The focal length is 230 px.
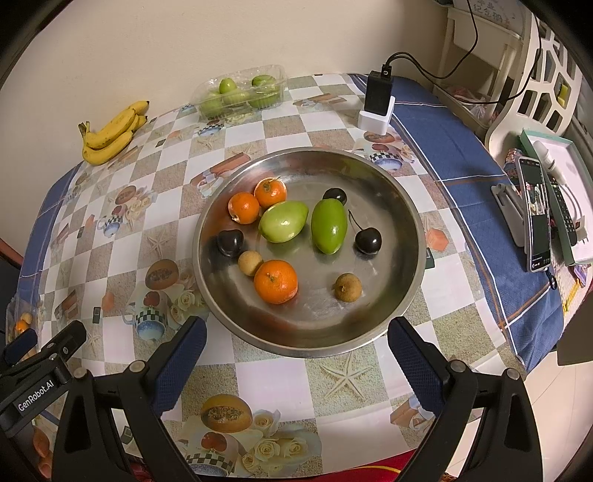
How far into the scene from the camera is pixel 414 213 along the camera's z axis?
8.31 inches

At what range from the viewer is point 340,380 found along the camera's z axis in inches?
7.09

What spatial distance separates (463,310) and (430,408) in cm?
18.8

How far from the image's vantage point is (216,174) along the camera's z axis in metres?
0.302

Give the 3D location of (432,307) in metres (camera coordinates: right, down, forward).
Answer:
(0.142, 0.054, 0.200)

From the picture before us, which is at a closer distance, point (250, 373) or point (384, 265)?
point (250, 373)

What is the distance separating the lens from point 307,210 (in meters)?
0.232

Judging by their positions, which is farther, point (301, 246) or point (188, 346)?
point (301, 246)

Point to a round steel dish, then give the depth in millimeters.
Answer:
[404,208], 220 millimeters

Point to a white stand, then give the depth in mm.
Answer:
(374,122), 300 mm

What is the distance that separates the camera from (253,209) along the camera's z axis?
0.784ft

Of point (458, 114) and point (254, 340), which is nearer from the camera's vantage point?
point (254, 340)

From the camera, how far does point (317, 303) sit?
0.709 feet

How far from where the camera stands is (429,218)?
24.2 centimetres

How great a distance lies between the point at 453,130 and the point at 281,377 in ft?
1.661

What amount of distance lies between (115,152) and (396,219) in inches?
23.71

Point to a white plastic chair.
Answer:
(545,74)

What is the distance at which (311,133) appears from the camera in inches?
12.73

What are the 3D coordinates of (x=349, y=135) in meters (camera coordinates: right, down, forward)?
(0.085, -0.190, 0.318)

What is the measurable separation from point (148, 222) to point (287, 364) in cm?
26.9
